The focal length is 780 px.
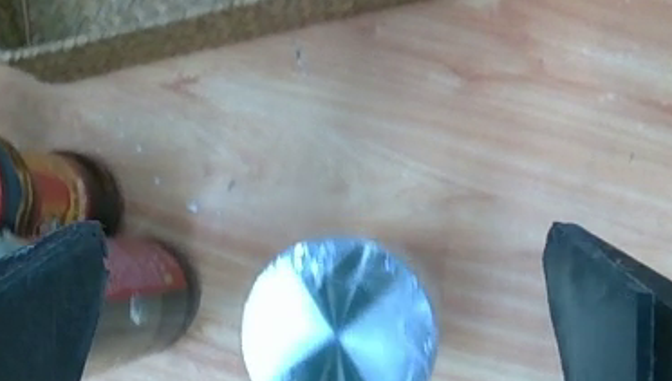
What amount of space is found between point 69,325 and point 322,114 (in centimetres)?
30.8

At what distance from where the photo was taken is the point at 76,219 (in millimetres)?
391

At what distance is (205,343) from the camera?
437mm

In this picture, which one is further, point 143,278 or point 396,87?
point 396,87

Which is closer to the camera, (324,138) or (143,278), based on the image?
(143,278)

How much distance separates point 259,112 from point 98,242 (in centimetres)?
29.5

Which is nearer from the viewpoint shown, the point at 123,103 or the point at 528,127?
the point at 528,127

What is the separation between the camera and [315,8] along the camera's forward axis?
15.91 inches

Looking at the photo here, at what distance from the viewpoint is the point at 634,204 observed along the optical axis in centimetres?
40.5

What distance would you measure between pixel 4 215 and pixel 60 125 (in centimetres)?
14.6

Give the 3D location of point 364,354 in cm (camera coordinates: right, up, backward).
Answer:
(1.0, -5.5, -26.8)

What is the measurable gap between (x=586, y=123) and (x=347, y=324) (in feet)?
0.68

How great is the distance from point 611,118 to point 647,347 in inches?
13.15

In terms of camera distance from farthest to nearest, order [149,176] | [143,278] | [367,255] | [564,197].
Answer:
[149,176], [564,197], [143,278], [367,255]

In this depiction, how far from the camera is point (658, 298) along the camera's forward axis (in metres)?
0.10

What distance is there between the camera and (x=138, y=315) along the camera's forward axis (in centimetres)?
35.3

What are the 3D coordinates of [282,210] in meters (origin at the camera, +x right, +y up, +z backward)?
(-0.029, -0.010, -0.434)

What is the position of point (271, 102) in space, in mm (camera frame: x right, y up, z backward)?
(-36, 50, -439)

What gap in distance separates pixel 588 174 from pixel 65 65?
28.8 centimetres

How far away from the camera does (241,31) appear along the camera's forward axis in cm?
42.2

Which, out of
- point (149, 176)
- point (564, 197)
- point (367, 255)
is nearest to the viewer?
point (367, 255)

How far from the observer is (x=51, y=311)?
126 millimetres

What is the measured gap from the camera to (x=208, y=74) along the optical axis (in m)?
0.45
